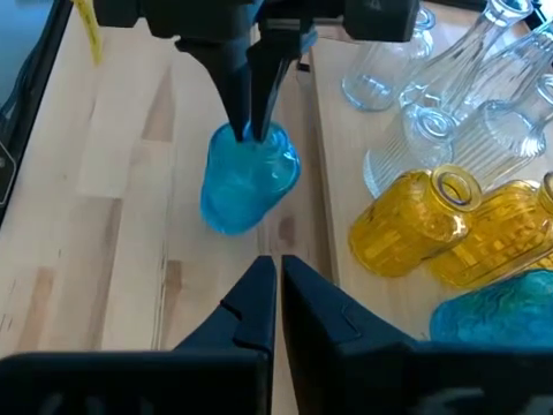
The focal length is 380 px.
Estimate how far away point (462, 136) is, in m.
0.306
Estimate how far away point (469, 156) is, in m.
0.304
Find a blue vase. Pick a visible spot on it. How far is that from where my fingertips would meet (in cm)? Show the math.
Where the fingertips would meet: pixel (278, 272), depth ≈ 10.9 cm
Blue vase: pixel (254, 168), depth ≈ 26.3 cm
Forward = object depth - fingertip depth = 26.3 - 10.9 = 15.4 cm
Right of the fingertips ≈ -0.2 cm
Down from the fingertips ≈ -4.6 cm
Distance = √(forward² + right² + down²) = √(15.4² + (-0.2)² + (-4.6)²) = 16.1 cm
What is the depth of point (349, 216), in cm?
33.2
